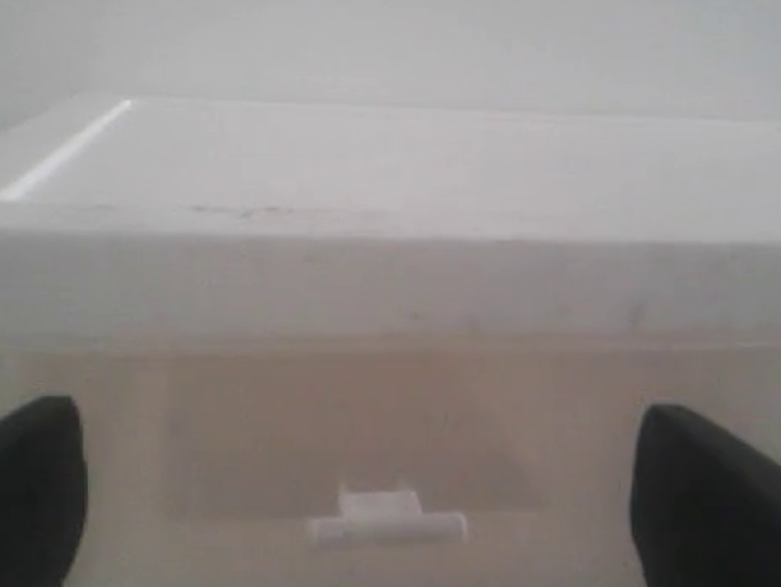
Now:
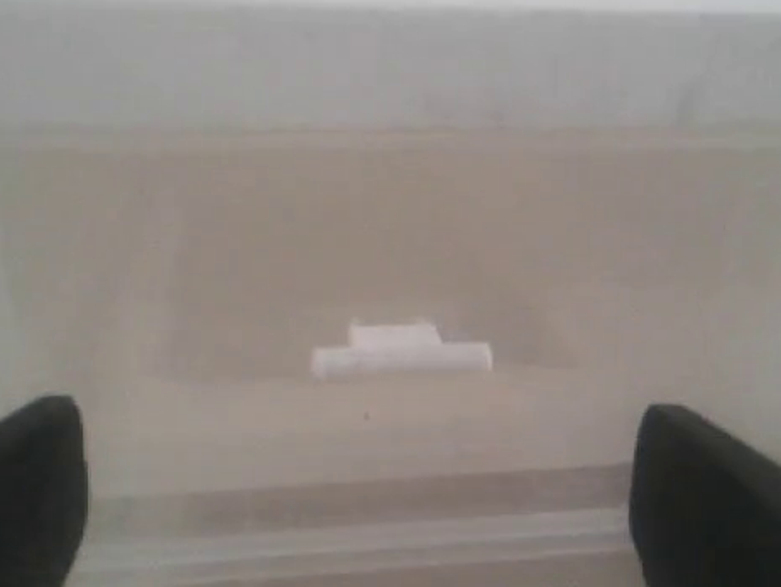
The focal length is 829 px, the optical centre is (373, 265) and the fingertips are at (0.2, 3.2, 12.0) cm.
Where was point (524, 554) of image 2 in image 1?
out of view
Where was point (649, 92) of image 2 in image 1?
[605, 306]
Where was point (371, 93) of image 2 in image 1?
[364, 309]
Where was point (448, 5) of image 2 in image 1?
[432, 239]
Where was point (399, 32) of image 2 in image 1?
[390, 260]
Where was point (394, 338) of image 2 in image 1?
[380, 508]
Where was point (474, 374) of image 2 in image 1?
[451, 538]
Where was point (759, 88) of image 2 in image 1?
[699, 301]
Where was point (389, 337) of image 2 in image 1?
[375, 507]
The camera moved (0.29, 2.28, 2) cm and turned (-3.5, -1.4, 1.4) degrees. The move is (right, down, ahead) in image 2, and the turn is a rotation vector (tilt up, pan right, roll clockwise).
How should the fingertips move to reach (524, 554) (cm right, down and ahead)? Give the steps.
In image 1: out of view, so can't triangulate
Depth by eye ≈ 16.6 cm
Right of the camera = (x - centre x) · depth / focal length = (524 - 373) · 16.6 / 829 = 3.0 cm
Down from the camera = (y - centre y) · depth / focal length = (554 - 265) · 16.6 / 829 = 5.8 cm
Offset = (right, down, depth) - fingertips = (3.0, 5.8, 16.6) - (0.2, 3.2, 12.0) = (2.8, 2.6, 4.6) cm
Would the fingertips close on that exact spot? no
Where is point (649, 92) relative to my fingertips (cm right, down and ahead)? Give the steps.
In image 1: (605, 306)
Lens distortion: small
With the camera's turn undone = (605, 306) rotated by (3.5, 1.4, -1.4) degrees = (627, 249)
Shift in y = 249 - 92 = 157 px
Pixels from centre = 249 - 265 = -16 px
Depth = (focal length · move down - pixels from centre · move ahead) / shift = (829 · 2.28 - (-16) · 2) / 157 = (1890.12 - (-32)) / 157 = 1922.12 / 157 = 12.2 cm
Right of the camera = (x - centre x) · depth / focal length = (649 - 373) · 12.2 / 829 = 4.1 cm
Down from the camera = (y - centre y) · depth / focal length = (92 - 265) · 12.2 / 829 = -2.5 cm
Offset = (right, down, depth) - fingertips = (4.1, -2.5, 12.2) - (0.2, 3.2, 12.0) = (3.9, -5.7, 0.2) cm
Would the fingertips close on that exact spot? no
